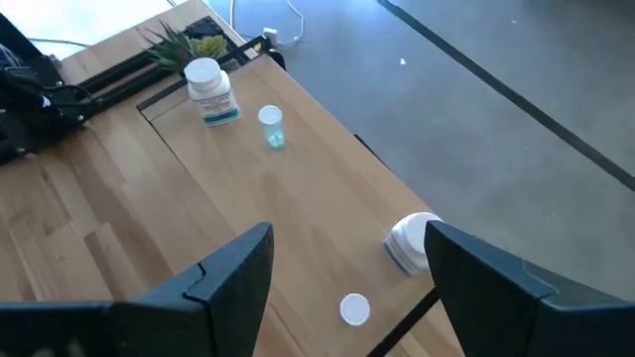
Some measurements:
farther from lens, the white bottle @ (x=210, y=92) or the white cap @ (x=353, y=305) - the white bottle
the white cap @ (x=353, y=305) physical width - 2.6 cm
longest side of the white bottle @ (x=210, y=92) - 8.4 cm
